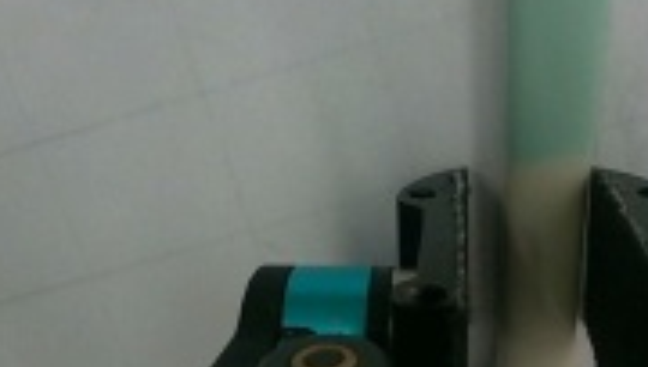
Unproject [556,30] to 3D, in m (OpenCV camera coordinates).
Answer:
(0.030, -0.020, 0.100)

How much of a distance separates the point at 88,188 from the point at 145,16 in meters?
0.025

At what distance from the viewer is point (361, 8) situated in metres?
0.103

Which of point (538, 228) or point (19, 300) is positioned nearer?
point (538, 228)

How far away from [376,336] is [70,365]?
0.059 meters

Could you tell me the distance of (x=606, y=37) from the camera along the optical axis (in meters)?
0.099

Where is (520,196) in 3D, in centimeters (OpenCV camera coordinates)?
(2.5, 0.2, 9.7)

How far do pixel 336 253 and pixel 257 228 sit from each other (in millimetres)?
11

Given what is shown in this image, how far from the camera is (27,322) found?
0.389 ft

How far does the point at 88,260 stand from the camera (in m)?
0.115

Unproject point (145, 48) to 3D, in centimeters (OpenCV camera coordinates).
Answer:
(-2.3, -1.8, 10.8)

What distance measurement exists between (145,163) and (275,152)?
0.018m

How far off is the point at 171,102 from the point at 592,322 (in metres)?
0.062

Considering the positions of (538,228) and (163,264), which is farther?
(163,264)

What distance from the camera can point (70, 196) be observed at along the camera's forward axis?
0.114 metres

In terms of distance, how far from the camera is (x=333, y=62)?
0.346 ft

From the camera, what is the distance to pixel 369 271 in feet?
0.270

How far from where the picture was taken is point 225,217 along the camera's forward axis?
11.2 cm

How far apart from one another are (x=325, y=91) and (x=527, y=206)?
0.031 metres

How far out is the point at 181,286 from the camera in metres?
0.114

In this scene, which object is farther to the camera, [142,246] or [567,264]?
[142,246]
